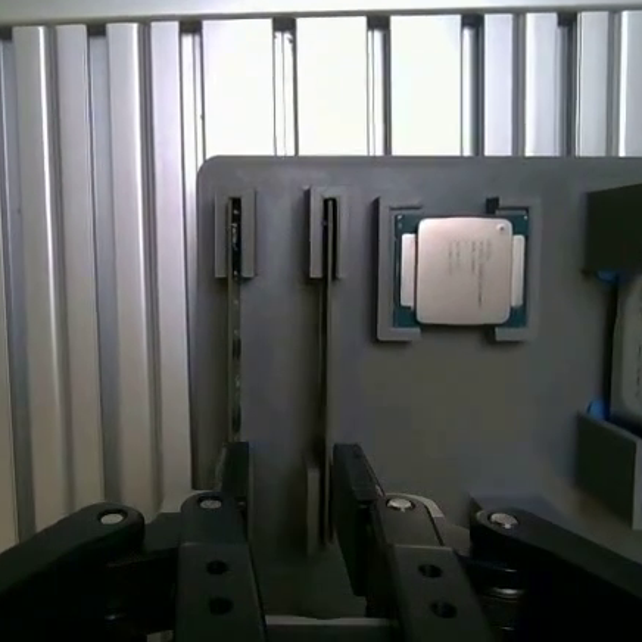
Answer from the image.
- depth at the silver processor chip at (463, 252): 225 millimetres
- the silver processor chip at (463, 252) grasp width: 38 millimetres
